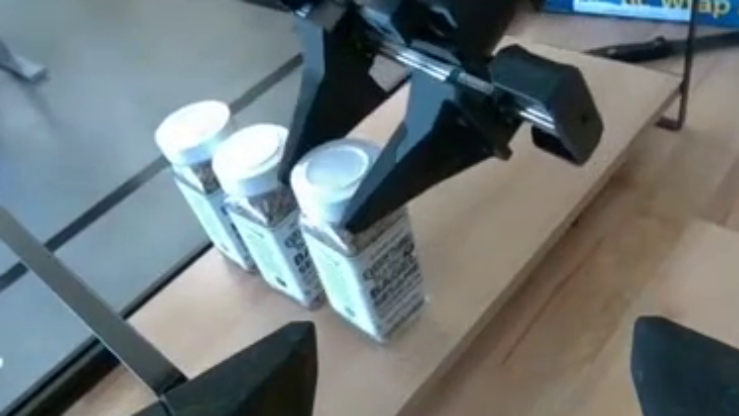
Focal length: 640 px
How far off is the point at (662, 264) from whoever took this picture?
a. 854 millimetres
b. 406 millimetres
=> b
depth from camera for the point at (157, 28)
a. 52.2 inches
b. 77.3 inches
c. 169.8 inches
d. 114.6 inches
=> d
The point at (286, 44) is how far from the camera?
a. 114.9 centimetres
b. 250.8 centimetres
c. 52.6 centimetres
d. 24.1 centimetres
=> b
